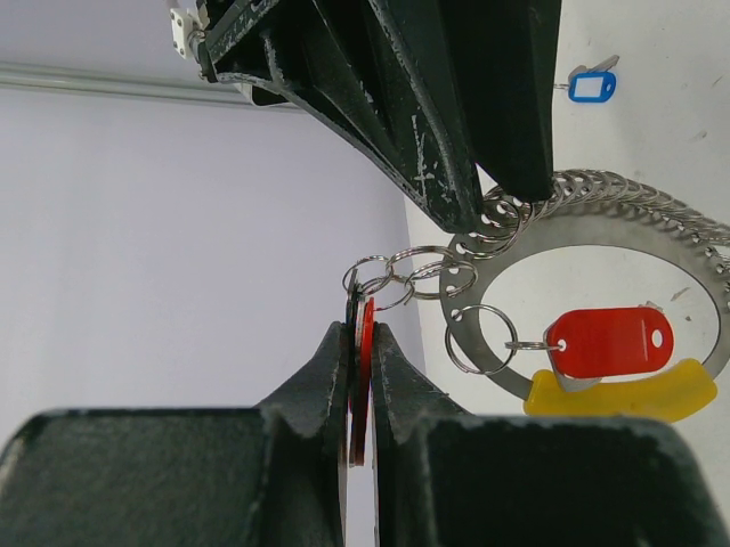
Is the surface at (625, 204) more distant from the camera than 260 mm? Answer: no
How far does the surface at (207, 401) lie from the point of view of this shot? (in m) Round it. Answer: around 0.66 m
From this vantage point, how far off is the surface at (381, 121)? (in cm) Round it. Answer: around 13 cm
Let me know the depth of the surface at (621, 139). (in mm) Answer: around 330 mm
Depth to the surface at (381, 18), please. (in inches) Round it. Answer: around 4 in
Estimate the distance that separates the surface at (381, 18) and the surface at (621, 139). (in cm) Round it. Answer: around 30 cm
